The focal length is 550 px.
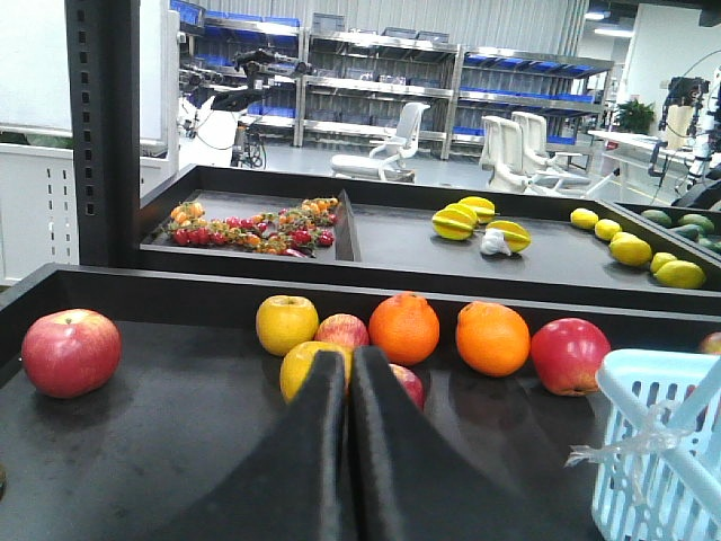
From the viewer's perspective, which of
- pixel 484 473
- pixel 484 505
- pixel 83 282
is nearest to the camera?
pixel 484 505

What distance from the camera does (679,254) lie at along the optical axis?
1.169 m

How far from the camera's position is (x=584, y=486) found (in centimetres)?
53.8

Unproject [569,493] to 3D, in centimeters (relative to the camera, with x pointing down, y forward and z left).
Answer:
(23.2, 52.5, -20.8)

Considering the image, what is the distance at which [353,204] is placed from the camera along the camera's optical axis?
1.531 metres

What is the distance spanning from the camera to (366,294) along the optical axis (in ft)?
2.523

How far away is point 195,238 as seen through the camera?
1.077m

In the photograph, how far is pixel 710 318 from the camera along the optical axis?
2.657ft

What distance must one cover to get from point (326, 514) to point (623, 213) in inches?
60.34

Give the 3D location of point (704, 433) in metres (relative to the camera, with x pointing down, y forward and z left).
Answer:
(0.165, 0.490, -0.312)

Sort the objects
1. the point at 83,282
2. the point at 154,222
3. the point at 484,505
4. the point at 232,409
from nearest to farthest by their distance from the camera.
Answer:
the point at 484,505, the point at 232,409, the point at 83,282, the point at 154,222

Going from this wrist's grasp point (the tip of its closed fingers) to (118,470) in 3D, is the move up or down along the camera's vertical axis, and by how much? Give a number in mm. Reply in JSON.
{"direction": "down", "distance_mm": 167}

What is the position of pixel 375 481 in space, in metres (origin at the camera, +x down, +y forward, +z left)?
(0.032, 0.075, -0.004)

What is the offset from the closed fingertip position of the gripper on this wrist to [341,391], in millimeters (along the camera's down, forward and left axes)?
(-4, -21, 1)

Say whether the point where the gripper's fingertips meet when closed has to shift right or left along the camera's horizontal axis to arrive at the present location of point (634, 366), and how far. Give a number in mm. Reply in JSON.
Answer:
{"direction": "right", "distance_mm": 242}

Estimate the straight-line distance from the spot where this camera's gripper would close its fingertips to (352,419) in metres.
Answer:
0.012

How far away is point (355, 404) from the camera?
0.337 feet

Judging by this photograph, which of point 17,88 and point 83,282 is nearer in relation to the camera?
point 83,282

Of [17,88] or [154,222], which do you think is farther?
[17,88]

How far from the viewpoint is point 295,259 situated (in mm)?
866

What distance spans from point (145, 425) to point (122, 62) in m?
0.448

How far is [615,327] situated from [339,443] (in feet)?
2.645

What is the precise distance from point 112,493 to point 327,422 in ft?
1.506

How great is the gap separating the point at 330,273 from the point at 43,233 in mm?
900

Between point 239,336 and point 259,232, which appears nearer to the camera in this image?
point 239,336

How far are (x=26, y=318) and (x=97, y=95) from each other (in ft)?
0.934

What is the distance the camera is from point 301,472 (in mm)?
73
